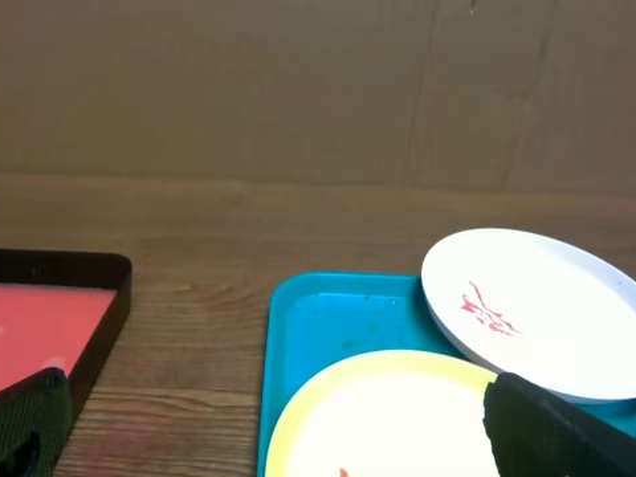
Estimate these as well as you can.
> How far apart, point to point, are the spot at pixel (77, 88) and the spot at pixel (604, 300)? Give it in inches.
25.1 in
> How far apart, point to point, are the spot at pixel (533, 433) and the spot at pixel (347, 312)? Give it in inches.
11.5 in
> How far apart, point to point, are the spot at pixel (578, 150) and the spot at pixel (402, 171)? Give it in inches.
9.5 in
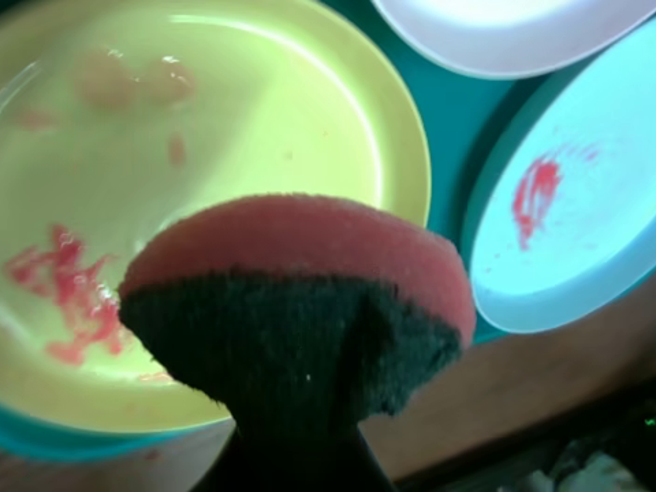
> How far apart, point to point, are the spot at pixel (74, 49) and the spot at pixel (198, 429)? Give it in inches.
8.0 in
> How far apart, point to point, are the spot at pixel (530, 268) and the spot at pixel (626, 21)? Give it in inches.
5.8 in
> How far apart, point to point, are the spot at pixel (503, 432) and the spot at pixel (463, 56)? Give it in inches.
14.7 in
